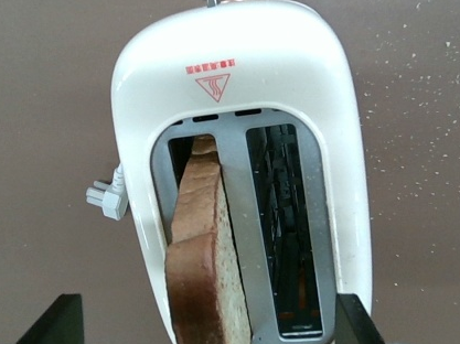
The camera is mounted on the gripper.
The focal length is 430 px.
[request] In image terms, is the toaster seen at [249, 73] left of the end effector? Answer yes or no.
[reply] No.
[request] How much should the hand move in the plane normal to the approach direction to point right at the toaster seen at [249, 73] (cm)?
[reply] Go 1.6 centimeters right and 9.1 centimeters up.
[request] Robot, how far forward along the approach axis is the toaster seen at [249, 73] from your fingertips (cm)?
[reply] About 4.7 centimeters along the axis.
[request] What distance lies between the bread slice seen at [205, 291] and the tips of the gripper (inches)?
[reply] 0.2 inches.
